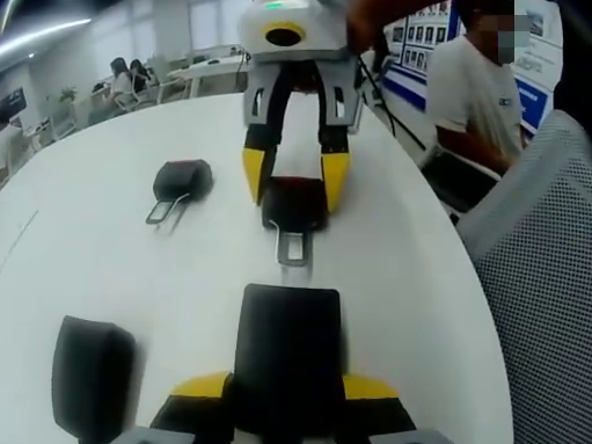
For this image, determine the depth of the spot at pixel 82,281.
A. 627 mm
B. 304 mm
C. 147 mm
C
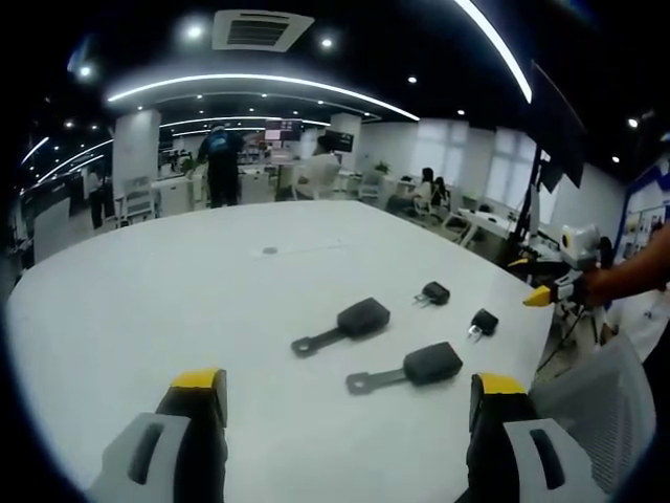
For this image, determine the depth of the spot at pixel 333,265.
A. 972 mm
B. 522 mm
B
